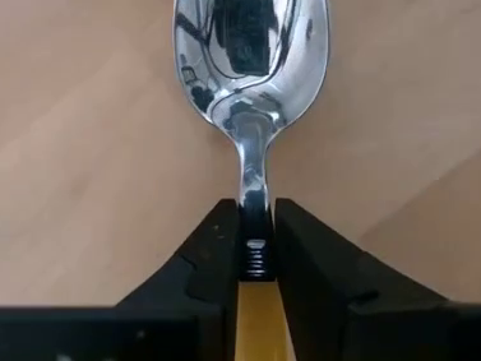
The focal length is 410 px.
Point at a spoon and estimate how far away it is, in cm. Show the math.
Location: (253, 29)
Opposite edges: (188, 97), (314, 97)
Apparent size = 314 − 188 = 126 px
Physical size ≈ 3.3 cm
Depth = focal length × physical size ÷ apparent size = 410 × 3.3 ÷ 126 = 10.7 cm
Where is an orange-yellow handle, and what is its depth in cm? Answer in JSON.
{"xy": [260, 350], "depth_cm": 10.4}
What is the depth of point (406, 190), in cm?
12.5
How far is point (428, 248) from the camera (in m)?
0.125
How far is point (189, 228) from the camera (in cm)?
13.1
